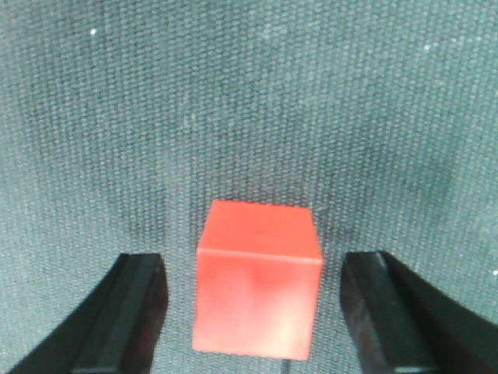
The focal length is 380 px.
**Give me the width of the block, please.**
1.3 in.

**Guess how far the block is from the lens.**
4.0 in.

